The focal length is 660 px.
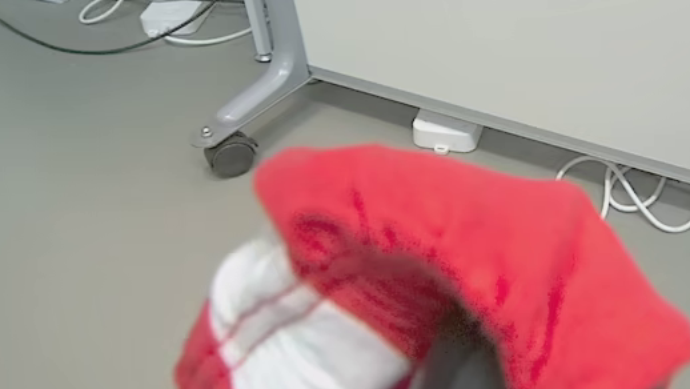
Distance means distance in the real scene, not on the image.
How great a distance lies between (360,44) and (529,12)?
27.3cm

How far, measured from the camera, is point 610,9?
0.651 metres

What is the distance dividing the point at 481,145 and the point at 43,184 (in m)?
0.581

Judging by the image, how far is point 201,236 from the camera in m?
0.874

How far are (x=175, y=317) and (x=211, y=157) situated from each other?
0.767 ft

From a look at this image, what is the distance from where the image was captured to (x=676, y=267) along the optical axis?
2.280 ft

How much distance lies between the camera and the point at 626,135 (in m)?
0.732

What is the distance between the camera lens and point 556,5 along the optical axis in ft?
2.260

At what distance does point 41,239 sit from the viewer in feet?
3.003

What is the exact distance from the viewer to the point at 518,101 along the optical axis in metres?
0.806

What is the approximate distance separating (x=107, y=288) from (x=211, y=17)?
66.9 centimetres

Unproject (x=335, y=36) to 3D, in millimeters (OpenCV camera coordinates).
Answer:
(-13, -219, 938)

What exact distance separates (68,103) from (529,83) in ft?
2.404

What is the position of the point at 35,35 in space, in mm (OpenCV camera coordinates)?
(-534, -286, 1340)

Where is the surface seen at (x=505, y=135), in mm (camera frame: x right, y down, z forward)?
(227, -87, 931)

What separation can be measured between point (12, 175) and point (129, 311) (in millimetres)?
347

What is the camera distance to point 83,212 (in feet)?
3.092

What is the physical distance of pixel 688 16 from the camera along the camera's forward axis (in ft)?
1.962
